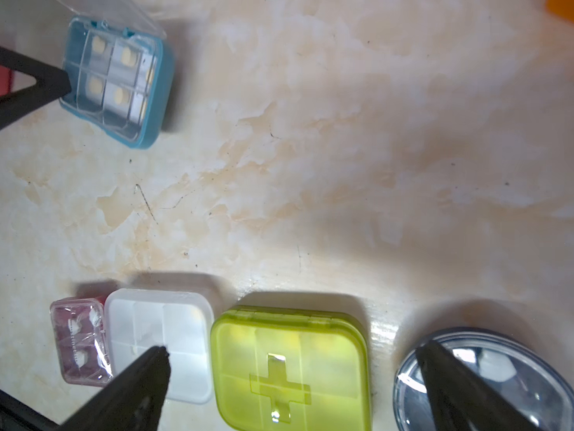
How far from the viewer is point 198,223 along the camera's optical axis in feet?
0.642

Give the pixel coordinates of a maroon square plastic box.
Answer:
(79, 346)

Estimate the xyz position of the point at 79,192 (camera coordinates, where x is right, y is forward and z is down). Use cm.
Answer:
(-18.7, 24.3, -2.0)

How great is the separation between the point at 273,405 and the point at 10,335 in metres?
0.336

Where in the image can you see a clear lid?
(503, 361)

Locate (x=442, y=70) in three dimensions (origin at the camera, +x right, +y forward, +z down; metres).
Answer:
(0.081, 0.132, -0.070)

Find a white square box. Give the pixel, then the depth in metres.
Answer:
(156, 321), 0.189 metres

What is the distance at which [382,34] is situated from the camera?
14.2cm

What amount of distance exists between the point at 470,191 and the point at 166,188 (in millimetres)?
202

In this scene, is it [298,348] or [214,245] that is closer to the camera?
[298,348]

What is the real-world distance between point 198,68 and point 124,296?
0.547 feet

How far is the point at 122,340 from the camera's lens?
0.204 meters

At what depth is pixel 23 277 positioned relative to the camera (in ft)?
0.939

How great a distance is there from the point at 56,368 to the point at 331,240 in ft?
1.036

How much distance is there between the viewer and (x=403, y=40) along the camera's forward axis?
0.138 metres

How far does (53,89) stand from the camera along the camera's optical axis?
8.03 inches

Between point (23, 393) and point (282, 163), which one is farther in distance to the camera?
point (23, 393)

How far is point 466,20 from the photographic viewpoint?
12.7cm

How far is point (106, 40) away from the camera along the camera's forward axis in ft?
0.638

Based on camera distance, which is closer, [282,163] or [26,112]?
[282,163]
